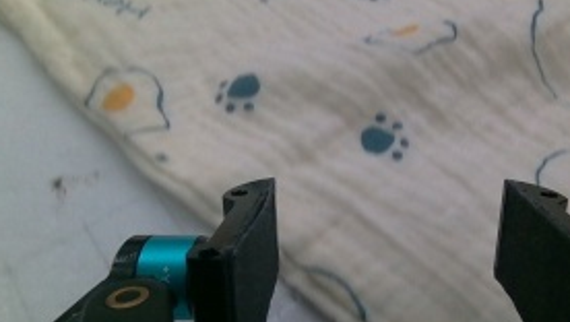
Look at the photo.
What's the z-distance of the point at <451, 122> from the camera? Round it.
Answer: 15 centimetres.
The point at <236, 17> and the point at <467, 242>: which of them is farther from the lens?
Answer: The point at <236, 17>.
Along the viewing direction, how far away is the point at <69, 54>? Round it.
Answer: 17 centimetres.
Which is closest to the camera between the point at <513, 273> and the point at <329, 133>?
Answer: The point at <513, 273>.
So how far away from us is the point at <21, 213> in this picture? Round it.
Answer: 13 centimetres.
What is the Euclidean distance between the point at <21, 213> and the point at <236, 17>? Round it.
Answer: 10 centimetres.
